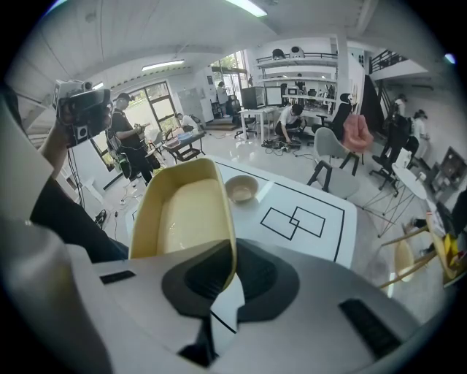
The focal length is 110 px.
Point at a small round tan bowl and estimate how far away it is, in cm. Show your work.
Location: (241, 187)
Endpoints: (238, 175), (246, 201)
Size in pixels = √((246 − 238)² + (201 − 175)²) = 27 px
Actual size ≈ 9.8 cm
Depth = focal length × actual size ÷ size in pixels = 110 × 9.8 ÷ 27 = 39.9 cm
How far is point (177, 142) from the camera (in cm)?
157.9
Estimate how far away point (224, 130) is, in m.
3.810
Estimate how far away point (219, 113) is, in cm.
508.6
